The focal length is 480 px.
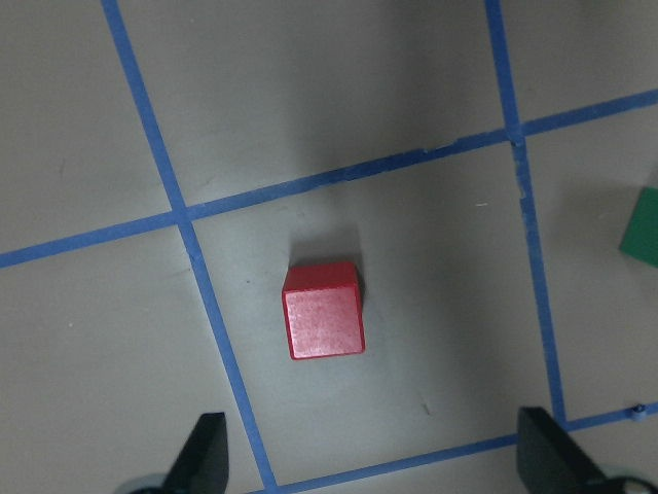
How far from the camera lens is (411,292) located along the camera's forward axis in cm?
35.0

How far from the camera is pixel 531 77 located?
0.31 m

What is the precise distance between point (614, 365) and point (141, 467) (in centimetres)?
38.2

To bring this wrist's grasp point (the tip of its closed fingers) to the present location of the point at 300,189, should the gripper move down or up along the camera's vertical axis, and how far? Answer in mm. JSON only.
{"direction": "up", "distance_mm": 98}

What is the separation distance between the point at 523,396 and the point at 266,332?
8.13 inches

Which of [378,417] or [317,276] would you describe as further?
[378,417]

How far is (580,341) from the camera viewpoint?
36.2cm

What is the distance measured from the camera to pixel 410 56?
0.31 m

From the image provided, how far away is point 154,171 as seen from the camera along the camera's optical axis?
0.33 m

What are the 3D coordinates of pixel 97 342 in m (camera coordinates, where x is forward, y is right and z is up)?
(0.357, -0.175, -0.070)

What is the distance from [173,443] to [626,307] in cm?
36.5

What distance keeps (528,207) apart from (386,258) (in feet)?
0.35

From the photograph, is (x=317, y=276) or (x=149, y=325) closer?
(x=317, y=276)

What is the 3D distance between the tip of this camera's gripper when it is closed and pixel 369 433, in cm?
23.8

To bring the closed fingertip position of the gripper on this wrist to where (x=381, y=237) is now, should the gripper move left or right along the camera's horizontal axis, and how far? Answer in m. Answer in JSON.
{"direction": "right", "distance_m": 0.023}

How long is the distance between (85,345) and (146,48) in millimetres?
217

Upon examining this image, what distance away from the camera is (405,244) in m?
0.34

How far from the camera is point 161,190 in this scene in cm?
32.9

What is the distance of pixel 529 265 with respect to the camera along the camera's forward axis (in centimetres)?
34.6

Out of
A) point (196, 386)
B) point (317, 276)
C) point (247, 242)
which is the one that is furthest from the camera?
point (196, 386)

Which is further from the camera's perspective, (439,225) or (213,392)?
(213,392)

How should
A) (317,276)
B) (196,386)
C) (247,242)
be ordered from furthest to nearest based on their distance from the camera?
(196,386) → (247,242) → (317,276)

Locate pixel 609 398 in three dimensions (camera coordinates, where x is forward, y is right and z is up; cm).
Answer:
(37.5, 21.9, -11.8)

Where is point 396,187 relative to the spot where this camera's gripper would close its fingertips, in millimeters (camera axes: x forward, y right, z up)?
(170, 32, 100)

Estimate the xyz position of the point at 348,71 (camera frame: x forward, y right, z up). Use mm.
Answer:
(311, 11, 116)

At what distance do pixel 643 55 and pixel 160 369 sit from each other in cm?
40.3

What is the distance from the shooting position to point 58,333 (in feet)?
1.16
